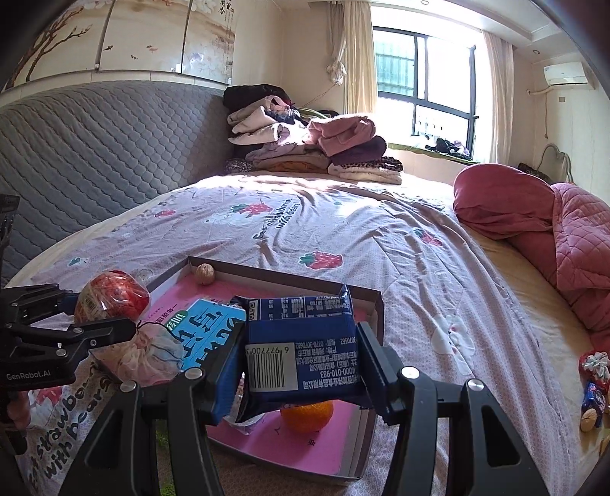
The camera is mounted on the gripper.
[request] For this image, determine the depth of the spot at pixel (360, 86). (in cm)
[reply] Around 187.1 centimetres.
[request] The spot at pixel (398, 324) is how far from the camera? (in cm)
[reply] Around 27.3 centimetres.
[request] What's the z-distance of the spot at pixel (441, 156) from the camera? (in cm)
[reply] Around 215.6 centimetres.
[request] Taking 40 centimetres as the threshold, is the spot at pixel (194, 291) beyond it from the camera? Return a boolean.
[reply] False
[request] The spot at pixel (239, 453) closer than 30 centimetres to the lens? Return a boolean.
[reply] True
